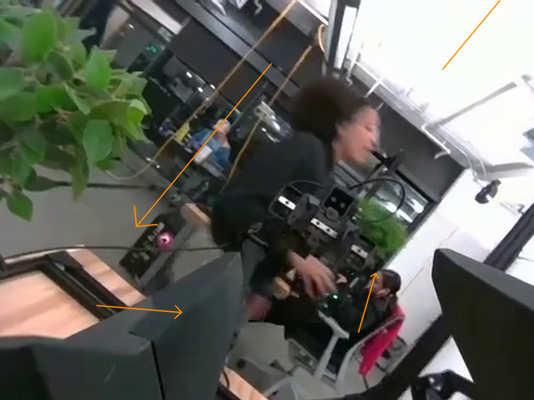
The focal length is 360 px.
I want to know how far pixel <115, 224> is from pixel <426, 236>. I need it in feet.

Somewhere around 11.8 ft.

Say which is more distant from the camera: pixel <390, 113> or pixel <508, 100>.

Pixel <390, 113> lies farther out.

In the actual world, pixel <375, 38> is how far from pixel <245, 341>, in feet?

Close to 10.5 ft.

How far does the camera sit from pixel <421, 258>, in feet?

Depth: 14.4 ft.

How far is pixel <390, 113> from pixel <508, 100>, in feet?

The distance is about 5.8 ft.

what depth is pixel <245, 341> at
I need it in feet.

Pixel <245, 341> sits about 9.6 ft away.

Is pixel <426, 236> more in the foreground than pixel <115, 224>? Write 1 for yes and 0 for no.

0

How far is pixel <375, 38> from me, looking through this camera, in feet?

That's 12.0 ft.

